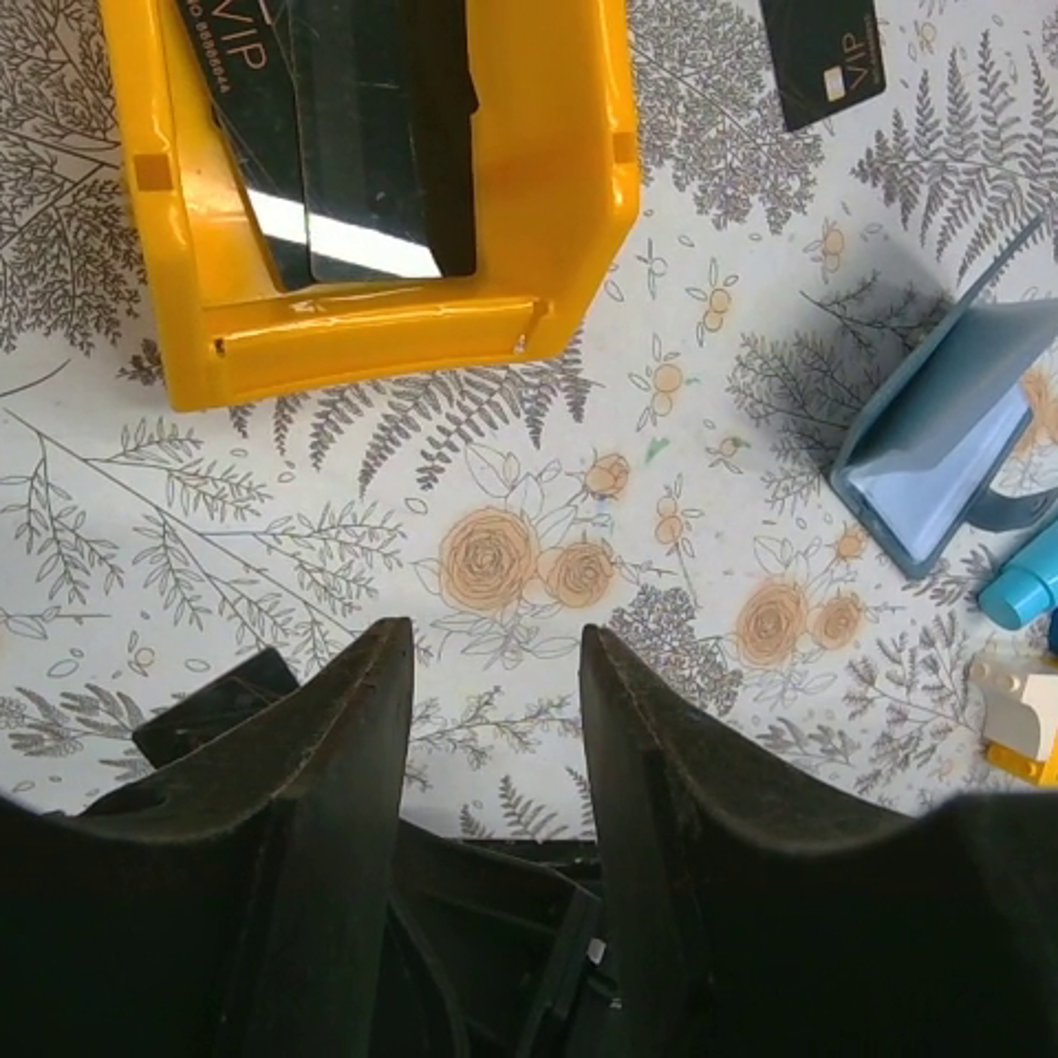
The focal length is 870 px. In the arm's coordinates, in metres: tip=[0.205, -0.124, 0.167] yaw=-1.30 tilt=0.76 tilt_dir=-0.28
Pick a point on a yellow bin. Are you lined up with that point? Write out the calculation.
Yellow bin: at (552, 71)
Spot straight below the gripper: (290, 487)
Error right in the image ≈ 0.061 m
Error up in the image ≈ 0.117 m
Image right, in the arm's axes = (cos(yaw), sin(yaw)) = (cos(-1.30), sin(-1.30)) = (0.267, -0.964)
Image up, in the arm's axes = (-sin(yaw), cos(yaw)) = (0.964, 0.267)
Move = error right * image right + error up * image up = 0.061 * (0.267, -0.964) + 0.117 * (0.964, 0.267) = (0.129, -0.028) m
Goal = tip + move = (0.205, -0.124) + (0.129, -0.028) = (0.334, -0.152) m
Distance to move = sqrt(0.129^2 + (-0.028)^2) = 0.132 m
Lined up (within 0.02 m)? 0.132 >= 0.02, so no
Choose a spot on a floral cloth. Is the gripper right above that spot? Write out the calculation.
Floral cloth: at (51, 552)
Spot straight below the gripper: (290, 487)
Error right in the image ≈ -0.071 m
Error up in the image ≈ -0.013 m
Image right, in the arm's axes = (cos(yaw), sin(yaw)) = (cos(-1.30), sin(-1.30)) = (0.267, -0.964)
Image up, in the arm's axes = (-sin(yaw), cos(yaw)) = (0.964, 0.267)
Move = error right * image right + error up * image up = -0.071 * (0.267, -0.964) + (-0.013) * (0.964, 0.267) = (-0.031, 0.065) m
Goal = tip + move = (0.205, -0.124) + (-0.031, 0.065) = (0.174, -0.059) m
Distance to move = sqrt((-0.031)^2 + 0.065^2) = 0.072 m
Lined up (within 0.02 m)? 0.072 >= 0.02, so no
